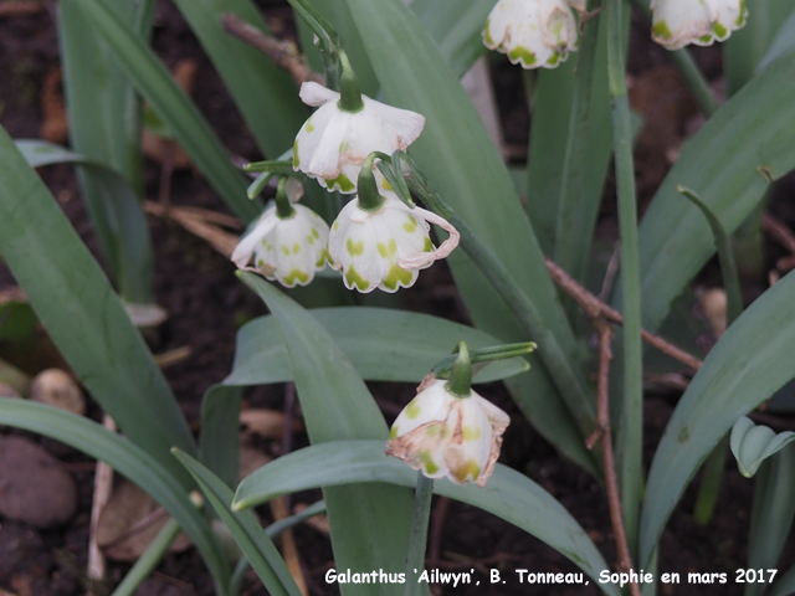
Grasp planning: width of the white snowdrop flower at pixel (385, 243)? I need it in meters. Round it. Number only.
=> 0.02
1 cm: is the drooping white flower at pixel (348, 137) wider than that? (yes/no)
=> Yes
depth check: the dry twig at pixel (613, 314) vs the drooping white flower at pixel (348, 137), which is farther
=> dry twig
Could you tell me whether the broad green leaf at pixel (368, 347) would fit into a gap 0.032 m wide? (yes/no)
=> Yes
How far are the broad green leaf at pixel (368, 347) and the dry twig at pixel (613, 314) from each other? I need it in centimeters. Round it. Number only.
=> 6
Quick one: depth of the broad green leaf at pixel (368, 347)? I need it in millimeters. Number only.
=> 266
